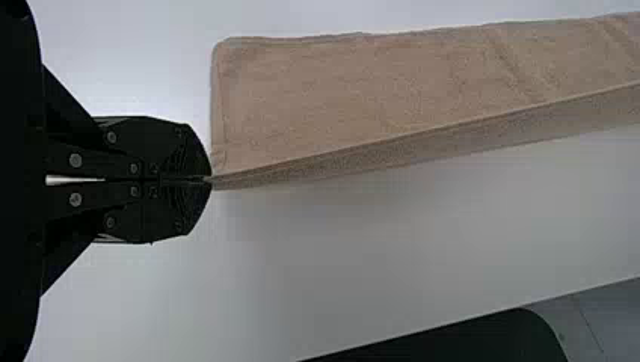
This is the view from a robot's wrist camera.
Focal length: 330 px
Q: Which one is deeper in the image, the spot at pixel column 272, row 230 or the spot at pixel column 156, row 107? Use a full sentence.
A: Between the spot at pixel column 156, row 107 and the spot at pixel column 272, row 230, the more distant from the lens is the spot at pixel column 156, row 107.
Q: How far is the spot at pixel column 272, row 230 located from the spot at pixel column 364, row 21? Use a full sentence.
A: The Euclidean distance from the spot at pixel column 272, row 230 to the spot at pixel column 364, row 21 measures 325 millimeters.
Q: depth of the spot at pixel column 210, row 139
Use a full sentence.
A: The picture puts the spot at pixel column 210, row 139 at a depth of 354 millimeters.
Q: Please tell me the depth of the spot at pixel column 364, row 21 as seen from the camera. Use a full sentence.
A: Seen from the camera, the spot at pixel column 364, row 21 lies at a depth of 459 millimeters.
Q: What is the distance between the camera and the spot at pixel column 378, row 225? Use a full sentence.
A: The spot at pixel column 378, row 225 sits 328 millimeters from the camera.
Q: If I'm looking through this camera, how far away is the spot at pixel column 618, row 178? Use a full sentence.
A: The distance between the camera and the spot at pixel column 618, row 178 comes out to 366 millimeters.
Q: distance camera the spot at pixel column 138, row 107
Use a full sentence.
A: The distance between the camera and the spot at pixel column 138, row 107 comes out to 370 millimeters.
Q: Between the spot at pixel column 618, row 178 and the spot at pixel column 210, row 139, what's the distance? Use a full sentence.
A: The vector from the spot at pixel column 618, row 178 to the spot at pixel column 210, row 139 has a length of 458 millimeters.
